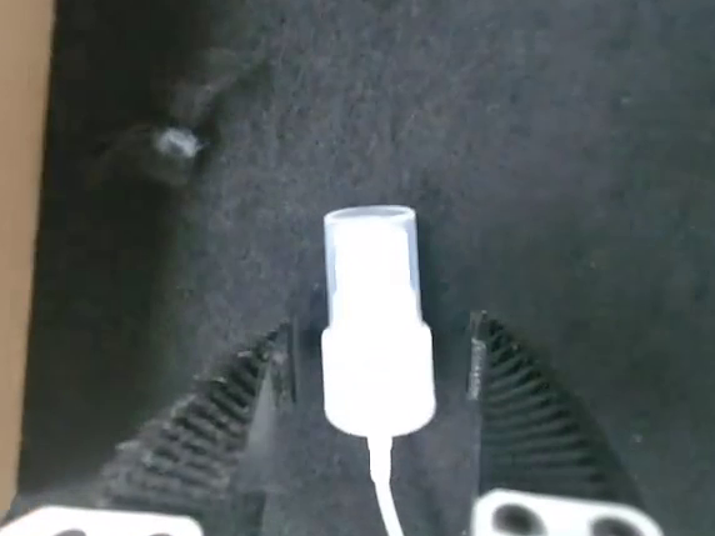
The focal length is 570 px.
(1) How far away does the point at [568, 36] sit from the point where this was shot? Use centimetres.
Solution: 10.5 centimetres
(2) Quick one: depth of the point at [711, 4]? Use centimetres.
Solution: 10.4 centimetres
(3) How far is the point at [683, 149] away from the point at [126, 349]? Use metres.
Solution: 0.122 metres
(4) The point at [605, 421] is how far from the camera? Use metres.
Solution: 0.131 metres
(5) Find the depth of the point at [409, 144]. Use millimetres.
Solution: 111 millimetres
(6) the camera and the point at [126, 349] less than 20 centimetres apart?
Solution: yes
